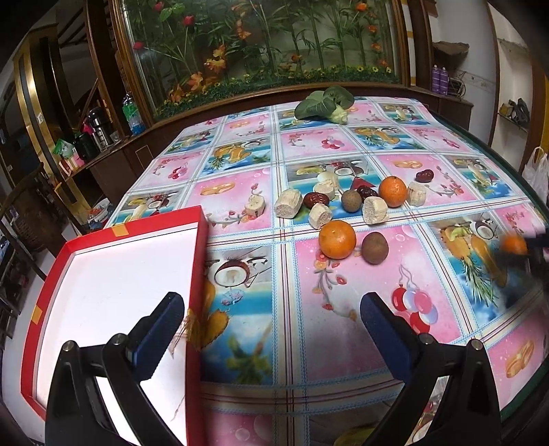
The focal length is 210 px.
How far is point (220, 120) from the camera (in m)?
0.543
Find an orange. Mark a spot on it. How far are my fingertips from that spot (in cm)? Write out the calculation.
Where the fingertips would meet: at (272, 287), depth ≈ 13.1 cm
Orange: at (336, 236), depth ≈ 16.1 cm
Forward = object depth − fingertip depth = 16.1 − 13.1 = 3.0 cm
Right of the fingertips ≈ 5.0 cm
Down from the fingertips ≈ -3.1 cm
Total distance = √(forward² + right² + down²) = √(3.0² + 5.0² + (-3.1)²) = 6.6 cm
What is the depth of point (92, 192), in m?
1.453
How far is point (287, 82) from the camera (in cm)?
106.3
